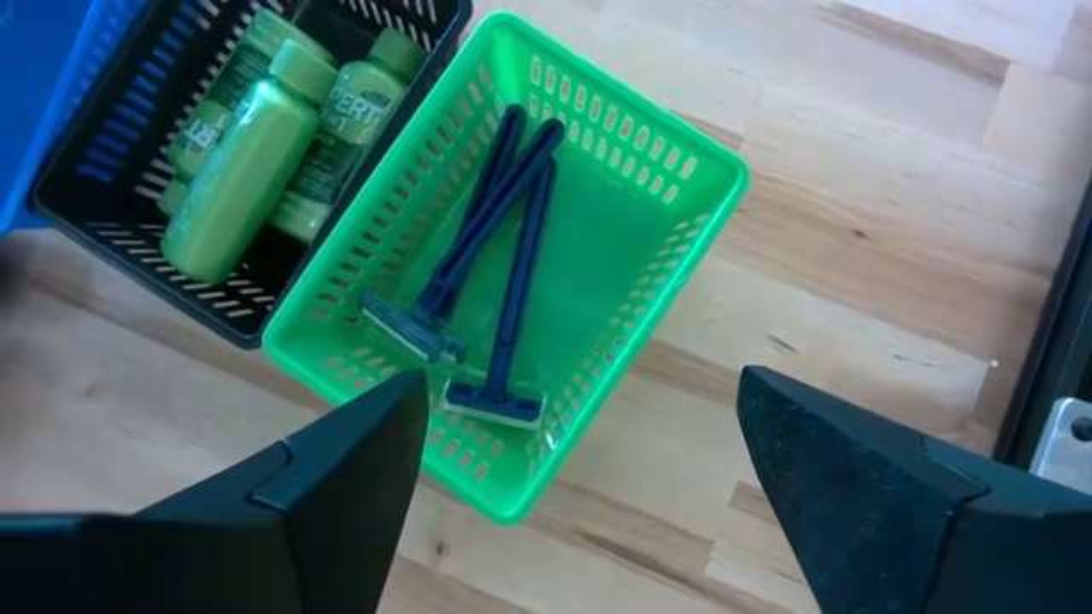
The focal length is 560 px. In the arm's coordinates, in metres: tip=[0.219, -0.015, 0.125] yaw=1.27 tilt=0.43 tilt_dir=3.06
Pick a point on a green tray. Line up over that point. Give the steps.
Green tray: at (657, 205)
Spot straight below the gripper: (602, 377)
Error right in the picture ~ 0.024 m
Error up in the picture ~ 0.074 m
Picture right, in the arm's axes = (cos(yaw), sin(yaw)) = (cos(1.27), sin(1.27)) = (0.296, 0.955)
Picture up, in the arm's axes = (-sin(yaw), cos(yaw)) = (-0.955, 0.296)
Move = error right * picture right + error up * picture up = 0.024 * (0.296, 0.955) + 0.074 * (-0.955, 0.296) = (-0.064, 0.045) m
New position = tip + move = (0.219, -0.015) + (-0.064, 0.045) = (0.155, 0.030) m
Length of the move = sqrt((-0.064)**2 + 0.045**2) = 0.078 m
Lined up to begin with (within 0.02 m)? 0.078 >= 0.02, so no
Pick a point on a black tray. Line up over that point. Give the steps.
Black tray: at (120, 256)
Spot straight below the gripper: (602, 377)
Error right in the picture ~ -0.184 m
Error up in the picture ~ 0.044 m
Picture right, in the arm's axes = (cos(yaw), sin(yaw)) = (cos(1.27), sin(1.27)) = (0.296, 0.955)
Picture up, in the arm's axes = (-sin(yaw), cos(yaw)) = (-0.955, 0.296)
Move = error right * picture right + error up * picture up = -0.184 * (0.296, 0.955) + 0.044 * (-0.955, 0.296) = (-0.096, -0.163) m
New position = tip + move = (0.219, -0.015) + (-0.096, -0.163) = (0.123, -0.178) m
Length of the move = sqrt((-0.096)**2 + (-0.163)**2) = 0.189 m
Lined up to begin with (within 0.02 m)? 0.189 >= 0.02, so no
